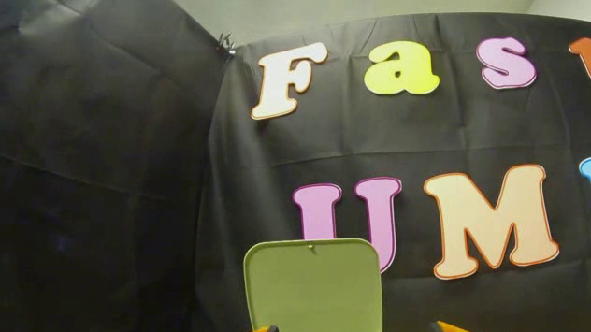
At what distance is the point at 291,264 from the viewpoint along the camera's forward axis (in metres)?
0.39

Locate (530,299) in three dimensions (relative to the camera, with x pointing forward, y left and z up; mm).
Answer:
(502, -574, -378)

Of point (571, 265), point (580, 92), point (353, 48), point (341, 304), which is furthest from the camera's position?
point (353, 48)

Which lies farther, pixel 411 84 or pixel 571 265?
pixel 411 84

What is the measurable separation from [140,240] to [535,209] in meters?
1.02

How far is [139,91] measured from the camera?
73.1 cm

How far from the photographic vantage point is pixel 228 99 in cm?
109.7

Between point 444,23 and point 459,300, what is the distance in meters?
1.03

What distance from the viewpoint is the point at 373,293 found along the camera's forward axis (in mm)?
372

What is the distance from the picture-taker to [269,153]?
942 mm

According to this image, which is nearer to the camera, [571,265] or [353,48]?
[571,265]

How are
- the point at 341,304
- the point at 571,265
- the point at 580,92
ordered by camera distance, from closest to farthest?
the point at 341,304, the point at 571,265, the point at 580,92

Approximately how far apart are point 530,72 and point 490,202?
52.2cm

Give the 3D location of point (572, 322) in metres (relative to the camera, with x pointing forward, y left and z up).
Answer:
(0.415, -0.701, -0.460)

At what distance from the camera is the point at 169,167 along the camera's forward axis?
33.11 inches

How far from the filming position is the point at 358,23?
40.33 inches

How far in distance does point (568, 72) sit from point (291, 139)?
3.156 feet

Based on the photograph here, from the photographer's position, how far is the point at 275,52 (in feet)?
3.65

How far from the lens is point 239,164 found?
979 mm

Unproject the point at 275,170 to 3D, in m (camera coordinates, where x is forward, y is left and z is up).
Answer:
(0.914, 0.062, -0.015)

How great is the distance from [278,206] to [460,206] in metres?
0.51

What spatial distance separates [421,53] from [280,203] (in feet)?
2.34

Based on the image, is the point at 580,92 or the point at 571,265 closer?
the point at 571,265
